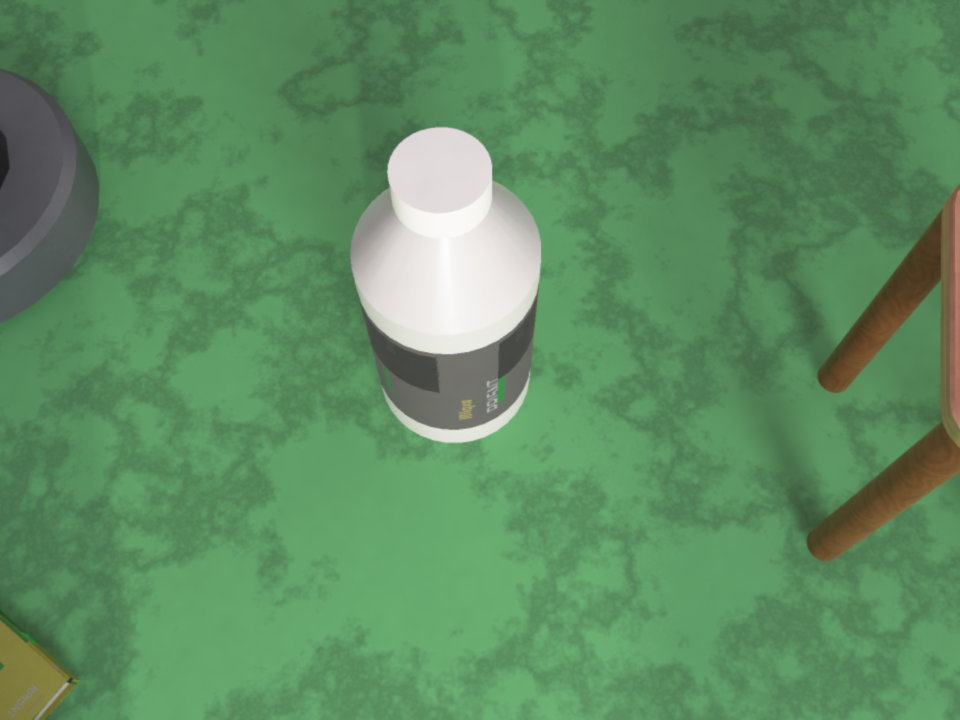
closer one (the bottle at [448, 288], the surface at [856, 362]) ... bottle at [448, 288]
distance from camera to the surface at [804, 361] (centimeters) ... 40.4
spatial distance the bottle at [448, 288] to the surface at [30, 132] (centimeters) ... 23.6
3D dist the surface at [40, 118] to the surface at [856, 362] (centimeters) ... 35.8
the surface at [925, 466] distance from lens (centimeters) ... 27.3
